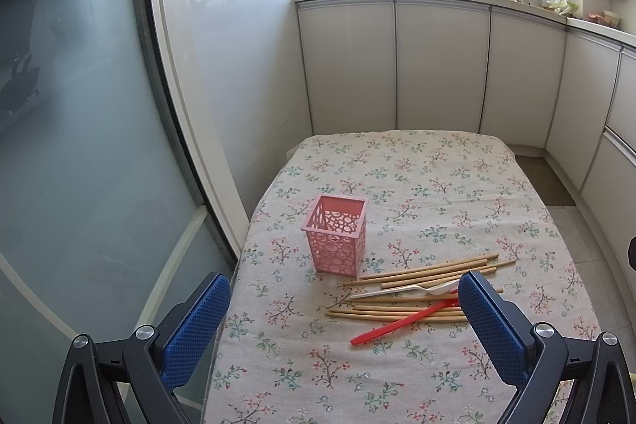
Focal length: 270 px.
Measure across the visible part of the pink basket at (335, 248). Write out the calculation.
Actual span ~ 11.9 cm
Edge pixels: (328, 272), (339, 196)
Span in the image = sqrt((339 - 328)**2 + (272 - 196)**2) = 77 px
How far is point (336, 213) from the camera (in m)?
0.42
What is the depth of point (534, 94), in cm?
98.3
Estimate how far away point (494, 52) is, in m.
0.92
